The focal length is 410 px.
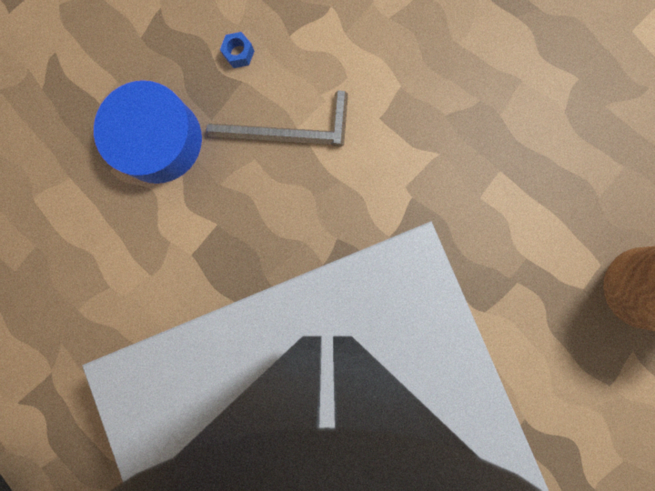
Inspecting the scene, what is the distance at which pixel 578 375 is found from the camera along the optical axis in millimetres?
220

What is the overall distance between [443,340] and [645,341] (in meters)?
0.130

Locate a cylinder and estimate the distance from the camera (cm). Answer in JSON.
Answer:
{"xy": [147, 132], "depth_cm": 21.9}

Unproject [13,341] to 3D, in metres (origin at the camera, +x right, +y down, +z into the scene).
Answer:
(-0.182, 0.056, 0.236)

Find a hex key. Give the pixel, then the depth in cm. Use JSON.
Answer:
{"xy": [291, 134], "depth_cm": 22.9}

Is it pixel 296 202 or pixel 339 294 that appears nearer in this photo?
pixel 339 294

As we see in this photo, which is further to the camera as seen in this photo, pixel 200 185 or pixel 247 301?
pixel 200 185

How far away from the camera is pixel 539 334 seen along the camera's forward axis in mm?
222

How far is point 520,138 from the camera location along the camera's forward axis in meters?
0.230

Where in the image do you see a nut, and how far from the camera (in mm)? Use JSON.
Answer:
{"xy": [234, 43], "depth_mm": 237}

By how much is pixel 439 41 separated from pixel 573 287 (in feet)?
0.518

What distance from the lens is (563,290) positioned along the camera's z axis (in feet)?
0.733

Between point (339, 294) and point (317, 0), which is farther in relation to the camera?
point (317, 0)

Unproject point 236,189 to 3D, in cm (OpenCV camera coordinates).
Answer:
(-5.3, -3.2, 23.6)

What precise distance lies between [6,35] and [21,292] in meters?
0.157

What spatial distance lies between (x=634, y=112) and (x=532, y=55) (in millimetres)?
65

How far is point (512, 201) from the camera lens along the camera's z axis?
0.747 feet

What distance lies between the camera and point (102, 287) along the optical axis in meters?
0.236

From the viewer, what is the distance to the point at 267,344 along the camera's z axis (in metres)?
0.178

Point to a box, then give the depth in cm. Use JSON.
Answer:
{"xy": [337, 298], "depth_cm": 17.8}

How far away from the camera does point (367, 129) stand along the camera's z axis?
0.769ft
